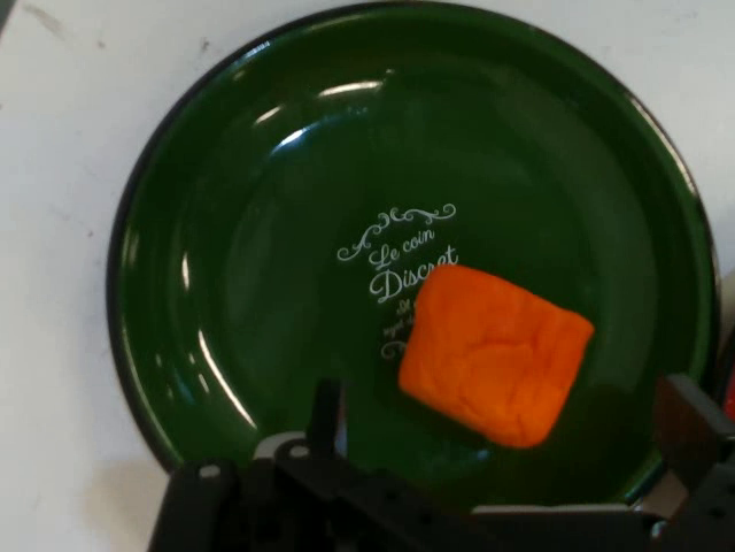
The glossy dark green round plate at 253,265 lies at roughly 29cm from the camera.
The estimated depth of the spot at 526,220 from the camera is 29cm.
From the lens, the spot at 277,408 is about 27cm away.
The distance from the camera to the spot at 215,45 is 32cm.
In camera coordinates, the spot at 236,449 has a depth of 26cm.
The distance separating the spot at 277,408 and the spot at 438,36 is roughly 17cm.
